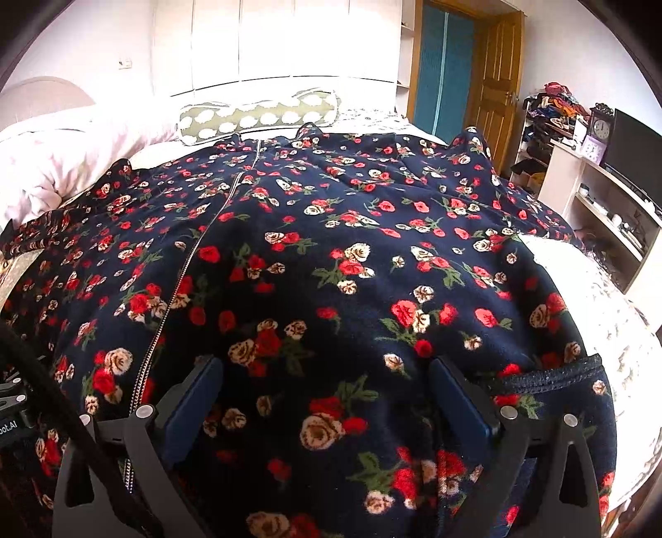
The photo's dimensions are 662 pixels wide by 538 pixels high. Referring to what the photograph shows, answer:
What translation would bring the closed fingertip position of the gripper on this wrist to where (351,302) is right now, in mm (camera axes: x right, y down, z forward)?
(12, -27, 6)

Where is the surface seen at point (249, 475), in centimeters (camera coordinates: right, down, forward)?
(-3.2, 7.7, 7.9)

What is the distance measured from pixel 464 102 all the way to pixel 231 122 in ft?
9.921

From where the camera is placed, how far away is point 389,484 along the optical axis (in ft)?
0.246

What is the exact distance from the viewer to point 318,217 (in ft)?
0.634

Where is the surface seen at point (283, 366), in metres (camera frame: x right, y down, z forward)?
(-0.021, 0.038, 0.114)

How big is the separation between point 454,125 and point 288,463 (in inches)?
133.22

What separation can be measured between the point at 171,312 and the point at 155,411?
0.070 meters

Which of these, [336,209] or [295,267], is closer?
[295,267]

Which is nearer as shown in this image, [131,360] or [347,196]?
[131,360]

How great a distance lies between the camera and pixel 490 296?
139mm

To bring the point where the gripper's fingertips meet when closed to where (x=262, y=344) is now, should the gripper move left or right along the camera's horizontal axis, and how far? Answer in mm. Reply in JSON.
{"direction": "left", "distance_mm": 34}

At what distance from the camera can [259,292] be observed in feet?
0.471

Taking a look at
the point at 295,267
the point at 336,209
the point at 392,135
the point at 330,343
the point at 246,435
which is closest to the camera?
the point at 246,435

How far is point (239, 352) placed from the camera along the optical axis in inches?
4.78

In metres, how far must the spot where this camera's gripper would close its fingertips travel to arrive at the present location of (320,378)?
0.022

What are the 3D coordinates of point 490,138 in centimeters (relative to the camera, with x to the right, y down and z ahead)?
(164.2, -148.0, 186.7)

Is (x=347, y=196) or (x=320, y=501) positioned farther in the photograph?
(x=347, y=196)

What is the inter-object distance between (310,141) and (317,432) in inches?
14.99

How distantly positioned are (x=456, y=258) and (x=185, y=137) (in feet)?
1.920

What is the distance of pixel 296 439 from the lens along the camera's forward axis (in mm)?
89

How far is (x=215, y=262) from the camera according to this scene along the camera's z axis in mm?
149

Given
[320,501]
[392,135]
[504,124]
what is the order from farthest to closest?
[504,124], [392,135], [320,501]

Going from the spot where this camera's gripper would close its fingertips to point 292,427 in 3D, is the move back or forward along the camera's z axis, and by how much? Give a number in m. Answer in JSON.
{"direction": "back", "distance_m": 0.036}

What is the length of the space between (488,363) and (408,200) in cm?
16.6

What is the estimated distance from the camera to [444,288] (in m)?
0.141

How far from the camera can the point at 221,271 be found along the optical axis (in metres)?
0.149
